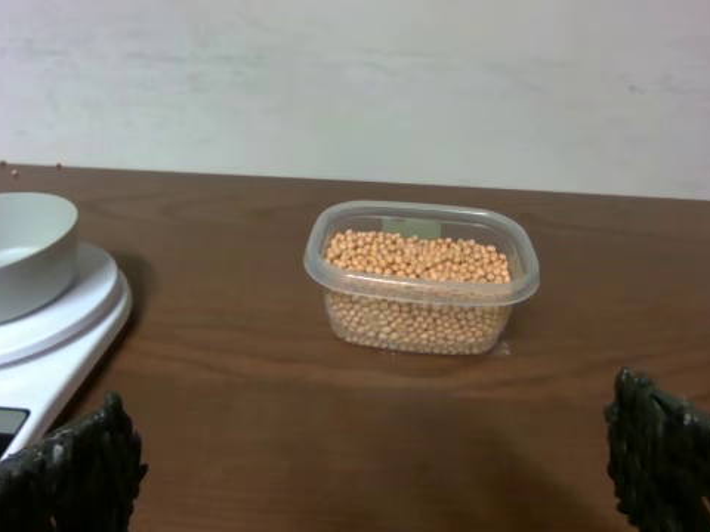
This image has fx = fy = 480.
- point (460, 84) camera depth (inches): 21.2
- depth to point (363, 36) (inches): 20.4
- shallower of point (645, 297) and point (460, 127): point (645, 297)
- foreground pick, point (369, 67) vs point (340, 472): point (340, 472)
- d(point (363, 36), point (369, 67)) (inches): 1.3
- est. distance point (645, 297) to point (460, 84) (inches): 11.6
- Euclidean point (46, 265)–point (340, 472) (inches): 8.8
